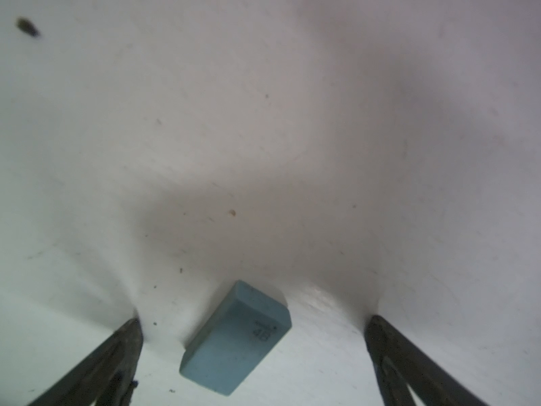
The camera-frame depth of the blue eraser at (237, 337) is 84 mm.
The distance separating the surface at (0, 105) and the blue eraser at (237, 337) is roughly 99 mm.
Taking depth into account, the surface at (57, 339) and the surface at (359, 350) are 129 mm apart.
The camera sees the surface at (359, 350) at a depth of 101 mm.
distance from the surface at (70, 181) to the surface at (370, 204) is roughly 97 mm
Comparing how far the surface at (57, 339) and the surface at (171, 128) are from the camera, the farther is the surface at (57, 339).
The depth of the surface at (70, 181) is 68 mm.
